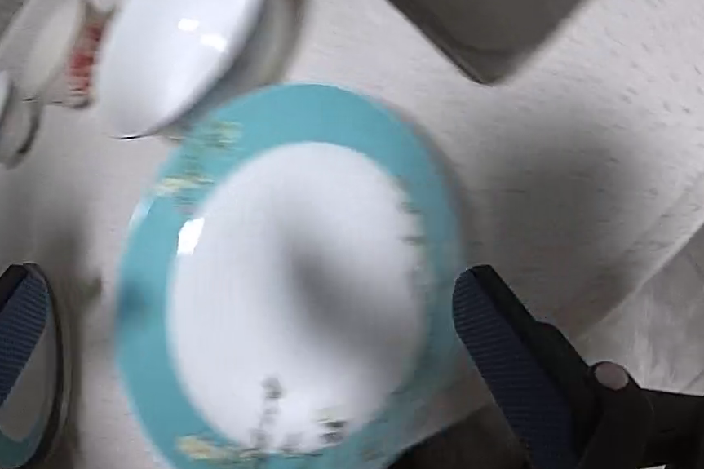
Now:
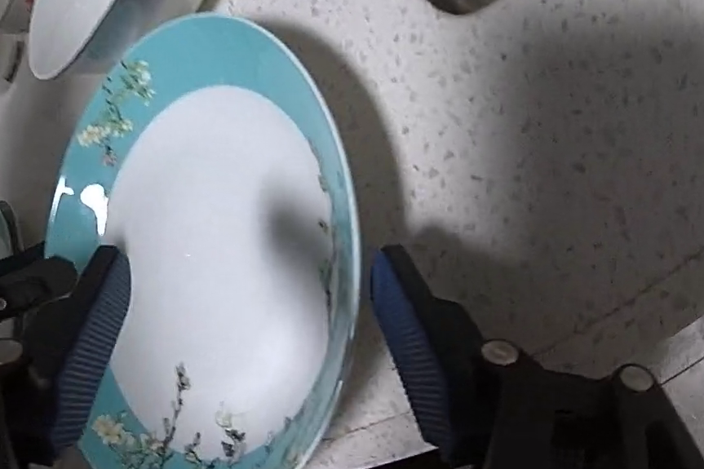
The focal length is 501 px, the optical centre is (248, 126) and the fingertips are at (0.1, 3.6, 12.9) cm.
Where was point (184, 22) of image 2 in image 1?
[272, 91]
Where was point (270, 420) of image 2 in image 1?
[367, 412]
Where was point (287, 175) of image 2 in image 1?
[371, 211]
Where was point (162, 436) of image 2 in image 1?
[252, 444]
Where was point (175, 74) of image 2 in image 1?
[261, 133]
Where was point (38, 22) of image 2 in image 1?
[112, 89]
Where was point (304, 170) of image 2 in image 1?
[387, 206]
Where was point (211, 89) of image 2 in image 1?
[298, 145]
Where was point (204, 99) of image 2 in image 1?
[290, 153]
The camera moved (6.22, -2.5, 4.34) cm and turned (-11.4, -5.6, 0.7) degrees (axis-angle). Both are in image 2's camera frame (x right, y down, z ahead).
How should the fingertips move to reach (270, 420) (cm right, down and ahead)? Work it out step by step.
Match in image 1: (367, 412)
Lens distortion: too large to triangulate
Depth by eye ≈ 15.3 cm
Right of the camera ≈ 0.8 cm
Down from the camera ≈ 10.2 cm
From the fingertips = (right, down, depth) - fingertips = (0.8, 10.2, 15.3) - (0.1, 3.6, 12.9) = (0.7, 6.6, 2.4) cm
Would closing now pinch that exact spot? no
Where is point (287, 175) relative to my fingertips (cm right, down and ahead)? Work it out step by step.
Match in image 1: (371, 211)
Lens distortion: small
Without the rotation = (371, 211) rotated by (11.4, 5.6, -0.7) degrees = (423, 110)
Disparity in x = 423 - 287 = 136 px
Pixels from centre = 423 - 248 = 175 px
Depth = (focal length * move right - pixels from centre * move ahead) / disparity = (501 * 6.22 - 175 * 4.34) / 136 = (3116.22 - 759.5) / 136 = 2356.72 / 136 = 17.3 cm
Right of the camera = (x - centre x) * depth / focal length = (287 - 248) * 17.3 / 501 = 1.3 cm
Down from the camera = (y - centre y) * depth / focal length = (175 - 126) * 17.3 / 501 = 1.7 cm
From the fingertips = (right, down, depth) - fingertips = (1.3, 1.7, 17.3) - (0.1, 3.6, 12.9) = (1.2, -1.9, 4.4) cm
Would closing now pinch that exact spot? no
